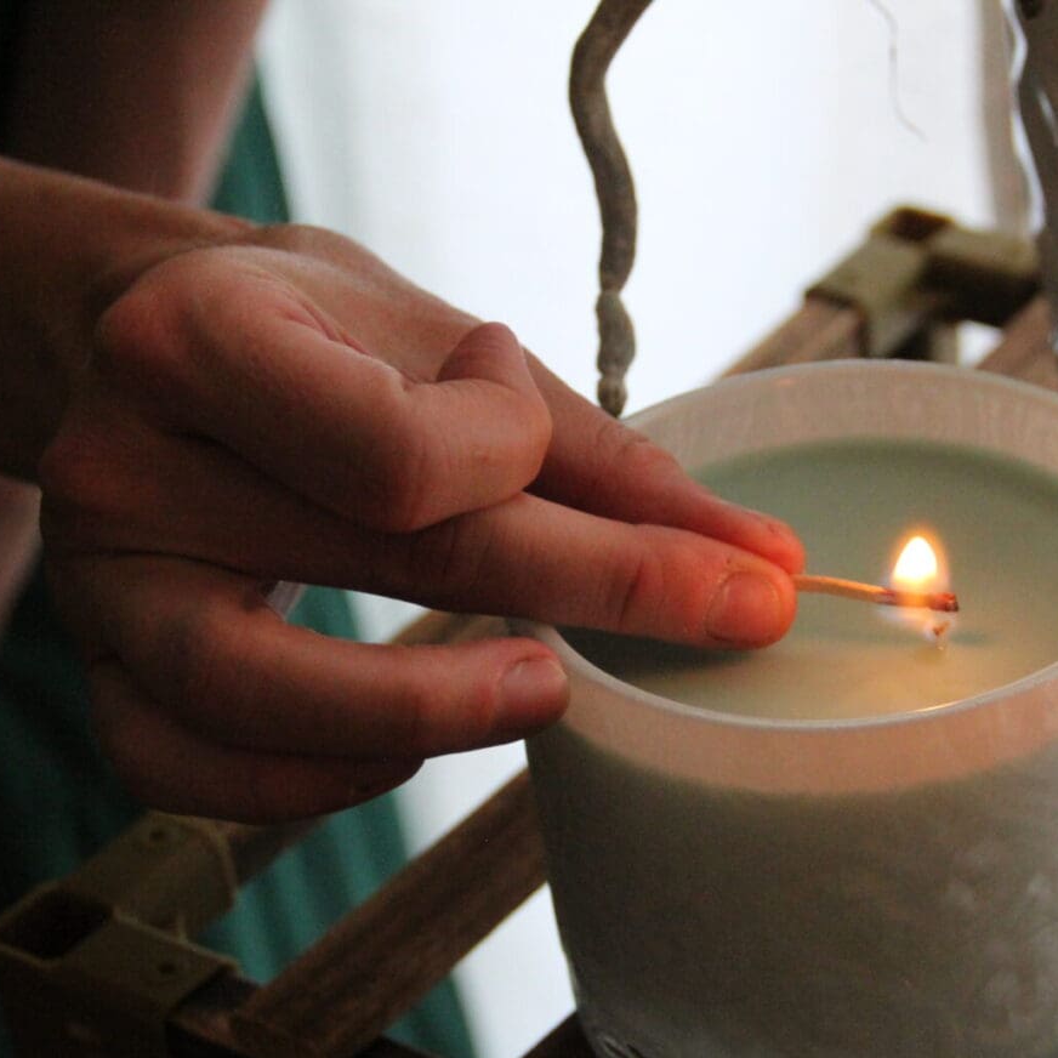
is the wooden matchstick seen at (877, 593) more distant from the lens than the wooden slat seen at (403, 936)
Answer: No
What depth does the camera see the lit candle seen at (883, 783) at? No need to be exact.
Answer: The z-distance from the camera to the lit candle seen at (883, 783) is 40 cm.
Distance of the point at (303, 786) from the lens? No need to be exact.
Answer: The camera sees the point at (303, 786) at a depth of 43 cm.
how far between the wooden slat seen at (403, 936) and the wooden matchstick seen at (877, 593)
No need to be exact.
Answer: distance from the wooden slat seen at (403, 936) to the wooden matchstick seen at (877, 593) is roughly 12 cm
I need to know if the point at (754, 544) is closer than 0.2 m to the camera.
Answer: No
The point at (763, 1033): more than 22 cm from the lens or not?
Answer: Yes
